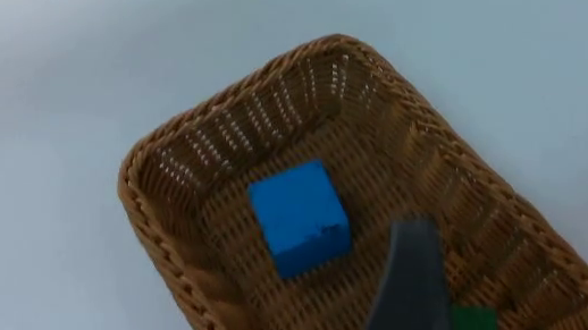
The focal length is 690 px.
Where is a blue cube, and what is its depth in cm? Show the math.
Position in the image: (299, 211)
Opposite edges: (283, 172), (319, 263)
Size in pixels = sqrt((319 - 283)^2 + (263 - 172)^2) = 98 px
True size ≈ 6.4 cm
Distance = focal length * true size / size in pixels = 690 * 6.4 / 98 = 45.1 cm
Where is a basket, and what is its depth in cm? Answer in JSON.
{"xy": [329, 101], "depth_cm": 50.9}
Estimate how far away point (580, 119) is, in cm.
52.0
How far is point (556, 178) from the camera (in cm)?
49.3
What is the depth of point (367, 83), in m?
0.489
